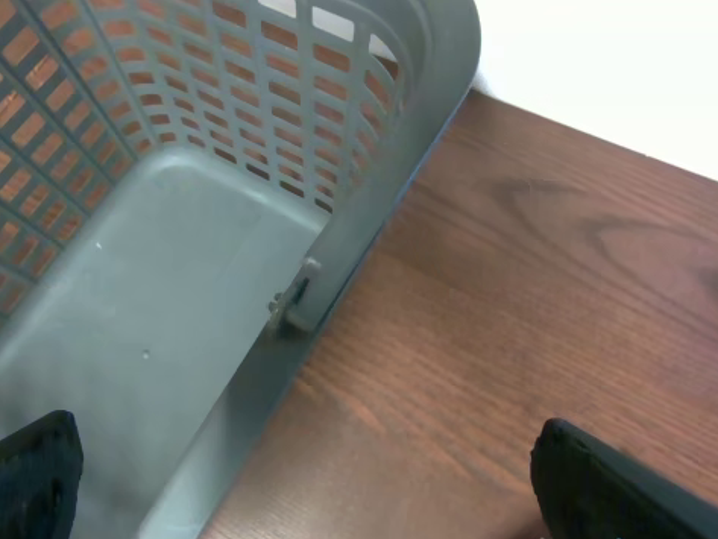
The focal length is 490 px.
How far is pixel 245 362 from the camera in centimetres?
15.2

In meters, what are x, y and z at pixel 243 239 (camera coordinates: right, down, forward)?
(-0.106, -0.028, 0.443)

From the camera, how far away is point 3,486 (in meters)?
0.067

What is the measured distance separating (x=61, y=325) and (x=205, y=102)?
9.12 inches

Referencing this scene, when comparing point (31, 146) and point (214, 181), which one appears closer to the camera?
point (31, 146)

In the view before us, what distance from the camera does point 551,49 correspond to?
1.497ft

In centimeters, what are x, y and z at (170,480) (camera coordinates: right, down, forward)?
(-5.7, 6.4, 14.3)

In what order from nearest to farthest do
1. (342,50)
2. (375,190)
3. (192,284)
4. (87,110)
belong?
(375,190) → (342,50) → (87,110) → (192,284)

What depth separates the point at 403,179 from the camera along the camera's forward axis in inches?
6.90

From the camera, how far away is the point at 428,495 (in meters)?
0.395

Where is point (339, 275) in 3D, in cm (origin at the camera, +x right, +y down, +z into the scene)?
(-0.7, 0.2, 15.9)

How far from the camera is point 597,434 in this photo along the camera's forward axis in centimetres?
41.7

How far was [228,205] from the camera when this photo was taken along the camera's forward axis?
450 millimetres

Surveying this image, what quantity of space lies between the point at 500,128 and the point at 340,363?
0.954 feet

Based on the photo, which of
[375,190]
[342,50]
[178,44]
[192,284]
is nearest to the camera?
[375,190]

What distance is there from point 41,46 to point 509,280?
41.1 cm

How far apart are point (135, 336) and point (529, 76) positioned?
17.38 inches

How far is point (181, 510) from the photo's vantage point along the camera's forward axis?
141 mm

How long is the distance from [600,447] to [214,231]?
15.88 inches

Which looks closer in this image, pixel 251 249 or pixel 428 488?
pixel 428 488

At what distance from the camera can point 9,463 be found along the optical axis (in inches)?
2.70

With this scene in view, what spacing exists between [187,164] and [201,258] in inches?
3.72

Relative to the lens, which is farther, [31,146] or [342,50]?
[31,146]
